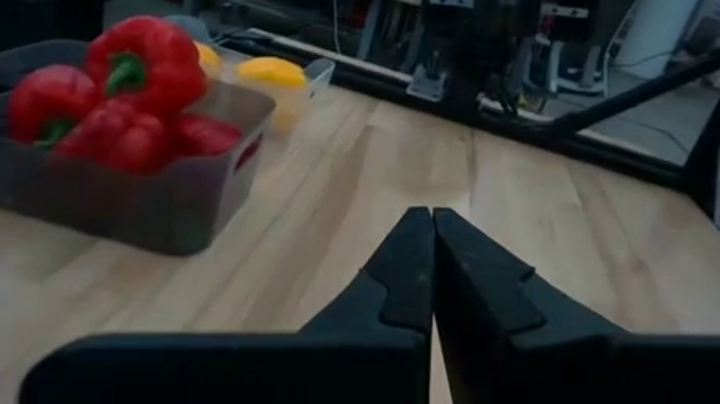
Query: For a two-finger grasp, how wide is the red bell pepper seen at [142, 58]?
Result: 6.9 cm
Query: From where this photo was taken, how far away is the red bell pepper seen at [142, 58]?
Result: 35.3 cm
